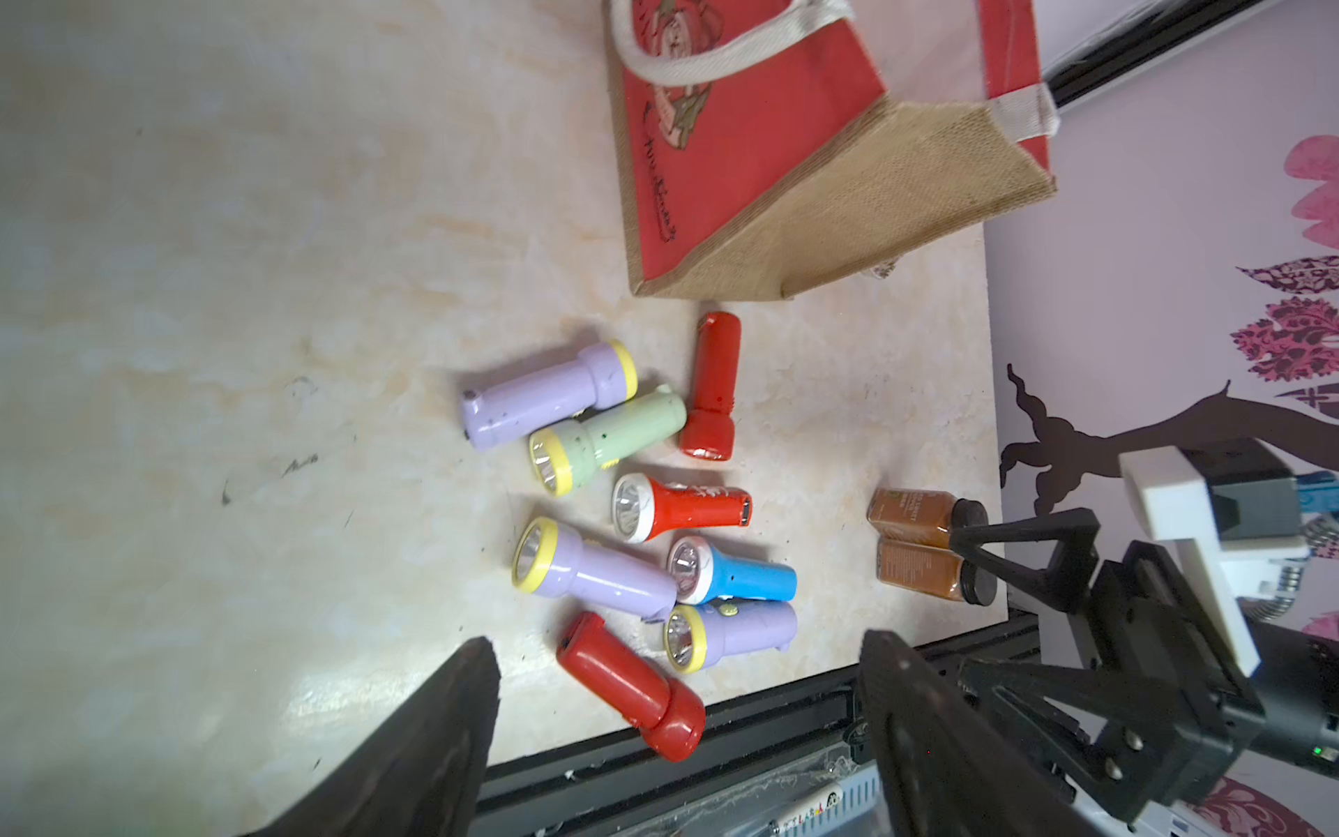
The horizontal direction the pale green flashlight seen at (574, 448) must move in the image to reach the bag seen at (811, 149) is right.
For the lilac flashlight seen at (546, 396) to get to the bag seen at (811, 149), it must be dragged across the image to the right.
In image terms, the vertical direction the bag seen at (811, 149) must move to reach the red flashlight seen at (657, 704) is down.
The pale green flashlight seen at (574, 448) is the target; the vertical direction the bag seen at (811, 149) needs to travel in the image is down.
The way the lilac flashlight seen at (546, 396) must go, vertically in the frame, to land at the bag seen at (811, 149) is up.
